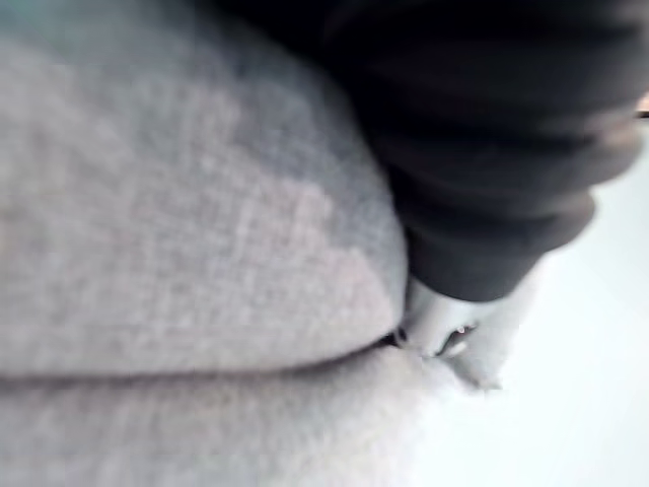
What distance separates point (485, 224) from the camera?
~63 mm.

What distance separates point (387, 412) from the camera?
~84 mm.

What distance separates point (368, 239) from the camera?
~69 mm.

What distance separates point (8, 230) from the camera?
~41 mm.

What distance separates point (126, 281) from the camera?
~48 mm.

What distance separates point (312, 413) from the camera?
~72 mm.

